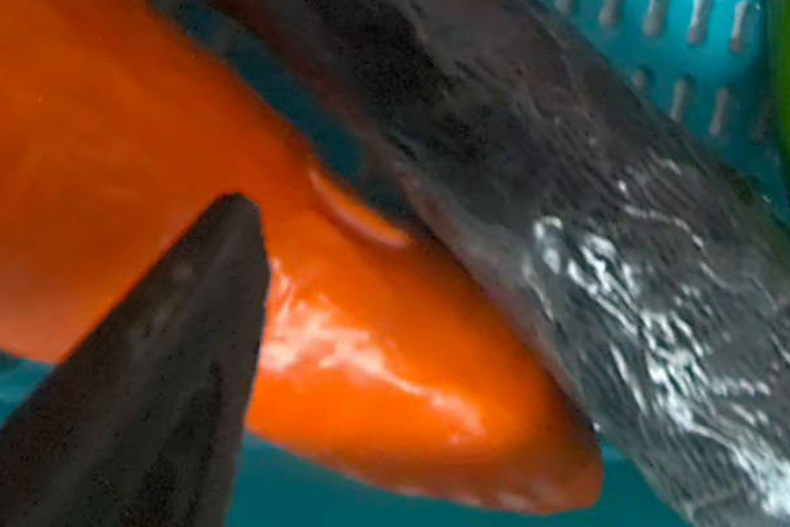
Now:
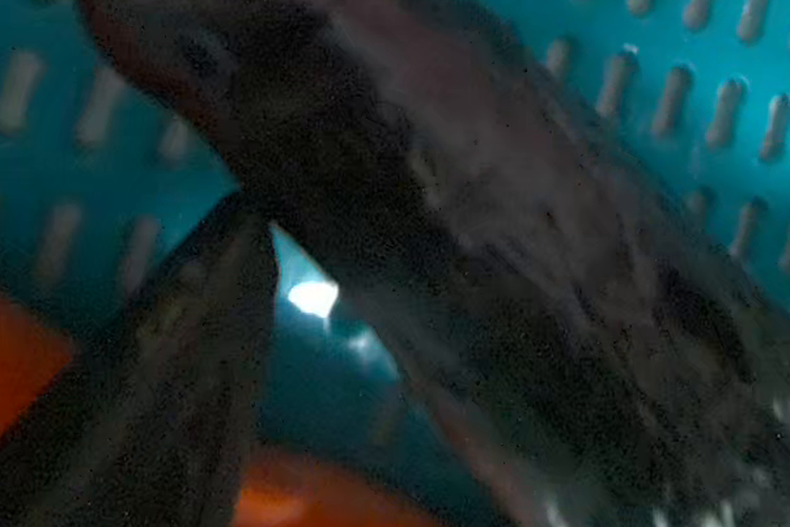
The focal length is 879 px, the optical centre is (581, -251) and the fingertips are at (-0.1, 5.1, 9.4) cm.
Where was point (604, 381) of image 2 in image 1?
[557, 158]
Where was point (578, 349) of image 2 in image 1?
[536, 137]
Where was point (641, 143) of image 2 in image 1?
[590, 31]
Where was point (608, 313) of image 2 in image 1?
[555, 110]
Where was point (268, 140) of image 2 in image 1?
[301, 0]
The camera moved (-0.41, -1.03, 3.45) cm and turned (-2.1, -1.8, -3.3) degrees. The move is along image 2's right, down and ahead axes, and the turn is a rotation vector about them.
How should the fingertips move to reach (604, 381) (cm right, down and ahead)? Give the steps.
Match in image 1: (557, 158)
Lens distortion: small
Corrected for the turn = (557, 158) rotated by (2.1, 1.8, 3.3) degrees = (563, 118)
Shift in y = 118 - 381 = -263 px
Pixels from centre = 118 - (-251) = 369 px
Depth = (focal length * move down - pixels from centre * move ahead) / shift = (879 * (-1.03) - 369 * 3.45) / (-263) = (-905.37 - 1273.05) / (-263) = -2178.42 / (-263) = 8.3 cm
Right of the camera: about 0.2 cm
Down from the camera: about 5.6 cm
From the fingertips = (right, down, depth) - fingertips = (0.2, 5.6, 8.3) - (-0.1, 5.1, 9.4) = (0.3, 0.5, -1.1) cm
Between the fingers? yes
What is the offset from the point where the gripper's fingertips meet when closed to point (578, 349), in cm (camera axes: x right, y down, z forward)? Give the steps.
Match in image 1: (536, 137)
Lens distortion: small
Corrected for the turn = (536, 137) rotated by (2.1, 1.8, 3.3) degrees = (543, 96)
Shift in y = 96 - 349 = -253 px
Pixels from centre = 96 - (-251) = 347 px
Depth = (focal length * move down - pixels from centre * move ahead) / shift = (879 * (-1.03) - 347 * 3.45) / (-253) = (-905.37 - 1197.15) / (-253) = -2102.52 / (-253) = 8.3 cm
Right of the camera: about 0.0 cm
Down from the camera: about 5.3 cm
From the fingertips = (right, down, depth) - fingertips = (0.0, 5.3, 8.3) - (-0.1, 5.1, 9.4) = (0.1, 0.2, -1.1) cm
Between the fingers? yes
